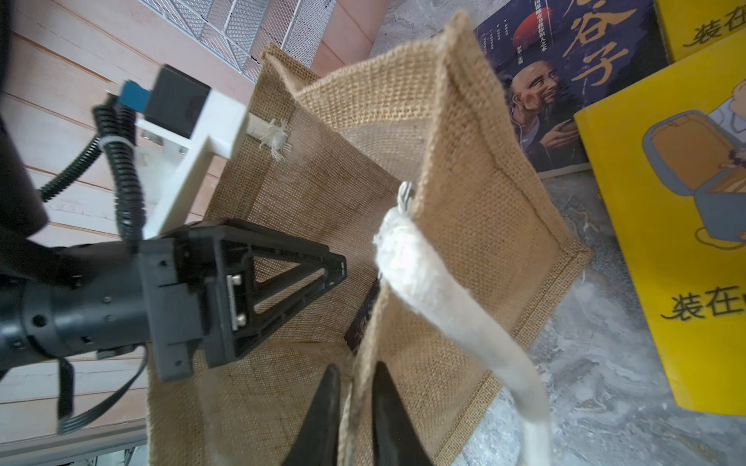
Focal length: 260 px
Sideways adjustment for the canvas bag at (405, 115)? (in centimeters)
Right by 1.5 centimeters.
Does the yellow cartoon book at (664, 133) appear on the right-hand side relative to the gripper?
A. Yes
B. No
A.
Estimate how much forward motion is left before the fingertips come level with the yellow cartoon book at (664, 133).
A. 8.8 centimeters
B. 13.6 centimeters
B.
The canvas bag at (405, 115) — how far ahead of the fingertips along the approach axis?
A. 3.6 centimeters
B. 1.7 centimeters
A.
